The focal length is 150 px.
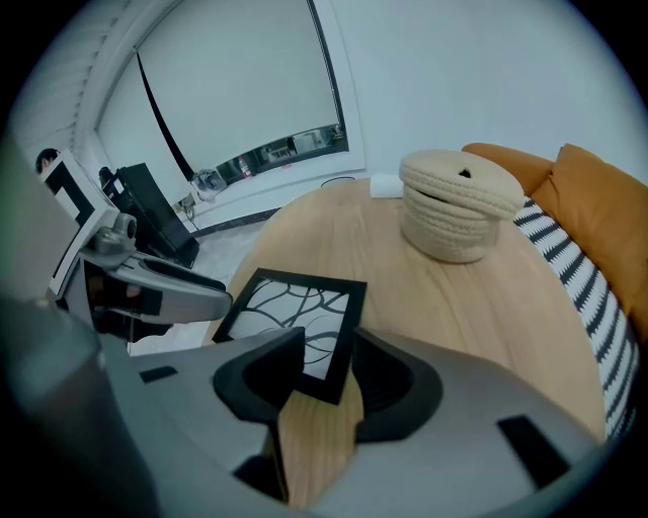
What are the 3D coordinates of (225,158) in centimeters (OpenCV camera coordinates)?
(-96.7, -92.3, 113.0)

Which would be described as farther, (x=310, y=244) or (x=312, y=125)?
(x=312, y=125)

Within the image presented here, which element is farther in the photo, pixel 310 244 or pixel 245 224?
pixel 245 224

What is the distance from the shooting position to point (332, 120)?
0.866 meters

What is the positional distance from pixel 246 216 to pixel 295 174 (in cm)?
65.5

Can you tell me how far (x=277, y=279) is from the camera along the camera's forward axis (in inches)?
7.20

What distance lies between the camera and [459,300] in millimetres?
120

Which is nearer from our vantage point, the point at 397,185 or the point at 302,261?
the point at 302,261

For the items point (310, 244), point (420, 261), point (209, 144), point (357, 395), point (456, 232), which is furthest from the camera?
point (209, 144)

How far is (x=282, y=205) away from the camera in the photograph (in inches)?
48.91

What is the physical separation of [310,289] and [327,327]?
0.048 meters

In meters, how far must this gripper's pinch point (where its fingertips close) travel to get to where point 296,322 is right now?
0.043

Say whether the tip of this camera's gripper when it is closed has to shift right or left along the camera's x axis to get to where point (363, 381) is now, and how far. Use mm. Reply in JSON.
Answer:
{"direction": "right", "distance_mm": 29}

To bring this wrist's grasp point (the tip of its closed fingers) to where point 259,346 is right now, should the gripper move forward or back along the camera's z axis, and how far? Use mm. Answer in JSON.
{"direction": "back", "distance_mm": 40}

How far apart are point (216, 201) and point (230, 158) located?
0.434 m

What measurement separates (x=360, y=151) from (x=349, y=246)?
99.1 centimetres

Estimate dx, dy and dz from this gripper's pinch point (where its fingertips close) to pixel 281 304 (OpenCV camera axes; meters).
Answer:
(-0.043, 0.000, 0.053)

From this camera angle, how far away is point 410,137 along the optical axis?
768 millimetres

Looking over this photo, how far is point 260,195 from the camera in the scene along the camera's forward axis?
1.181m

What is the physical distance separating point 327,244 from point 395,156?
3.416ft

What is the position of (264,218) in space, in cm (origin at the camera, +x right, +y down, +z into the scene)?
(-59.2, -35.7, 134.9)

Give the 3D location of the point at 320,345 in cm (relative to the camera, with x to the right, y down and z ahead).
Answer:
(-0.6, 7.7, 11.9)

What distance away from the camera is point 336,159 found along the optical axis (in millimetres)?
1018

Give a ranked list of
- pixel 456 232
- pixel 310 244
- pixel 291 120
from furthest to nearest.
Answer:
pixel 291 120 → pixel 310 244 → pixel 456 232

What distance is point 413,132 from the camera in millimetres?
740

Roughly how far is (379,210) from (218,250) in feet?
4.992

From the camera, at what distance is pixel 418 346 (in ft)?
0.205
